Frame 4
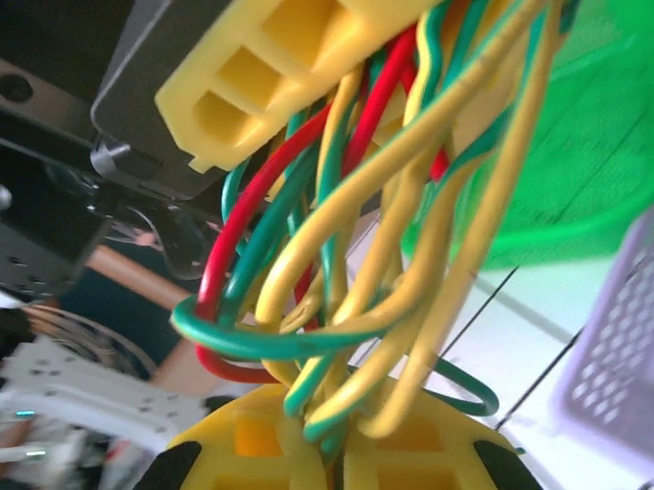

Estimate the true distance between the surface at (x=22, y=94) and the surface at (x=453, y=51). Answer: roughly 8.7 centimeters
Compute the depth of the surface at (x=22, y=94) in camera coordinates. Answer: roughly 8.4 centimeters
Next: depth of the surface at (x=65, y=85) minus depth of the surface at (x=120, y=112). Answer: roughly 2.5 centimeters
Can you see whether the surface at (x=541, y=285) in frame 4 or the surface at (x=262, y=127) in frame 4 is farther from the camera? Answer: the surface at (x=541, y=285) in frame 4
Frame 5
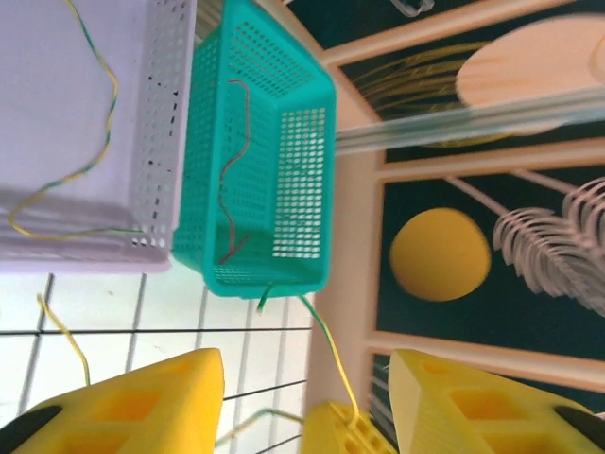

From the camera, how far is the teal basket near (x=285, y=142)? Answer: roughly 64.7 centimeters
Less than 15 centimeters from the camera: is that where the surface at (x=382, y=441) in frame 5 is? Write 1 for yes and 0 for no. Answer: 0
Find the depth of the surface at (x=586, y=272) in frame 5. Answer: roughly 57.8 centimeters
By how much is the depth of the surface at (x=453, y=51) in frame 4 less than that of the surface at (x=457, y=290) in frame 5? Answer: 62.4 centimeters
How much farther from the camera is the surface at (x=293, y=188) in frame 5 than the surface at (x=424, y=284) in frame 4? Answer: 57.8 centimeters
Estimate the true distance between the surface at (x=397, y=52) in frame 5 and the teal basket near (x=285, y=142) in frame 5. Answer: roughly 22.6 centimeters
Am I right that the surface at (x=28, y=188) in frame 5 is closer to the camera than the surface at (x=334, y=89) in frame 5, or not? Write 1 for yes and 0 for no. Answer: 1
